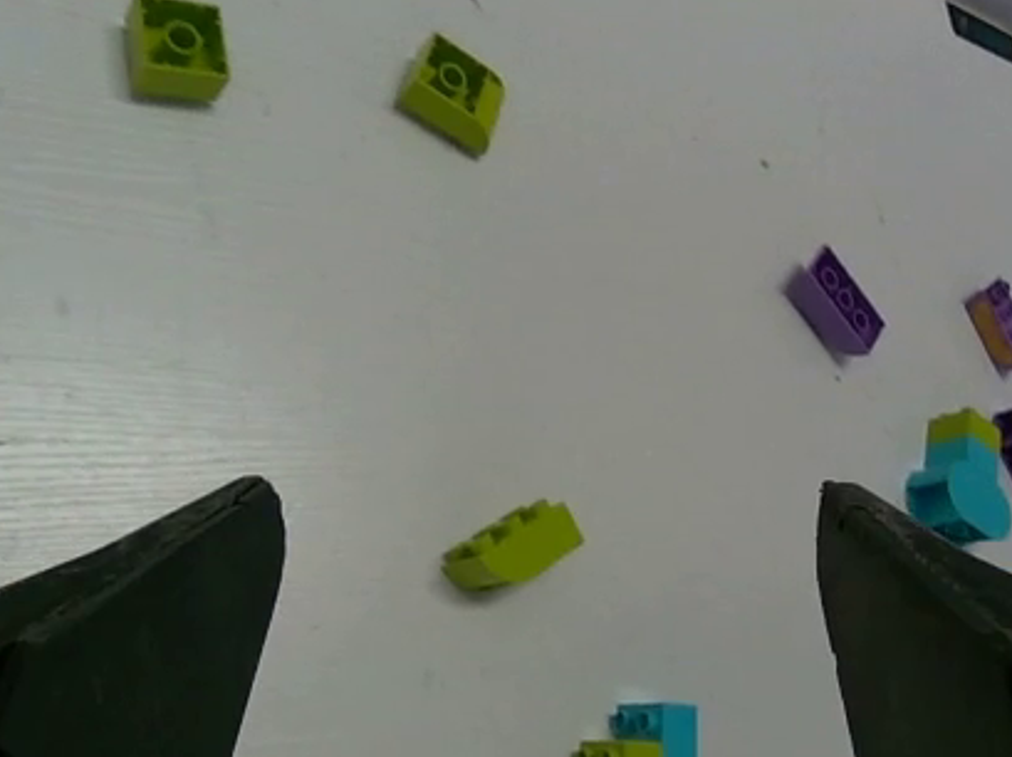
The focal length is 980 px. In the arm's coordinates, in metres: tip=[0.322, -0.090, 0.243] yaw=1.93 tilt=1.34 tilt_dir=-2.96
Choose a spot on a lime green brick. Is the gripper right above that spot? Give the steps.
Lime green brick: pixel (179, 60)
Going straight down, the gripper lands at: (145, 656)
Gap right in the image ≈ -0.032 m (as if seen from straight overhead; perspective puts the point's pixel right of the landing spot)
Gap up in the image ≈ 0.216 m
Image right, in the arm's axes = (cos(yaw), sin(yaw)) = (cos(1.93), sin(1.93)) = (-0.352, 0.936)
Image up, in the arm's axes = (-sin(yaw), cos(yaw)) = (-0.936, -0.352)
Move = gap right × image right + gap up × image up = -0.032 × (-0.352, 0.936) + 0.216 × (-0.936, -0.352) = (-0.191, -0.106) m
New position = tip + move = (0.322, -0.090) + (-0.191, -0.106) = (0.131, -0.196) m
Distance to move = √((-0.191)² + (-0.106)²) = 0.218 m
Lined up (within 0.02 m)? 0.218 ≥ 0.02, so no
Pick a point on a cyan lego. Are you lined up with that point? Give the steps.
Cyan lego: pixel (666, 723)
Going straight down, the gripper lands at: (145, 656)
Gap right in the image ≈ 0.200 m
Gap up in the image ≈ -0.012 m
Image right, in the arm's axes = (cos(yaw), sin(yaw)) = (cos(1.93), sin(1.93)) = (-0.352, 0.936)
Image up, in the arm's axes = (-sin(yaw), cos(yaw)) = (-0.936, -0.352)
Move = gap right × image right + gap up × image up = 0.200 × (-0.352, 0.936) + (-0.012) × (-0.936, -0.352) = (-0.059, 0.191) m
New position = tip + move = (0.322, -0.090) + (-0.059, 0.191) = (0.263, 0.101) m
Distance to move = √((-0.059)² + 0.191²) = 0.200 m
Lined up (within 0.02 m)? 0.200 ≥ 0.02, so no
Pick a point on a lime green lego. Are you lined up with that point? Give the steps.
Lime green lego: pixel (454, 92)
Going straight down, the gripper lands at: (145, 656)
Gap right in the image ≈ 0.081 m
Gap up in the image ≈ 0.253 m
Image right, in the arm's axes = (cos(yaw), sin(yaw)) = (cos(1.93), sin(1.93)) = (-0.352, 0.936)
Image up, in the arm's axes = (-sin(yaw), cos(yaw)) = (-0.936, -0.352)
Move = gap right × image right + gap up × image up = 0.081 × (-0.352, 0.936) + 0.253 × (-0.936, -0.352) = (-0.265, -0.013) m
New position = tip + move = (0.322, -0.090) + (-0.265, -0.013) = (0.057, -0.103) m
Distance to move = √((-0.265)² + (-0.013)²) = 0.265 m
Lined up (within 0.02 m)? 0.265 ≥ 0.02, so no
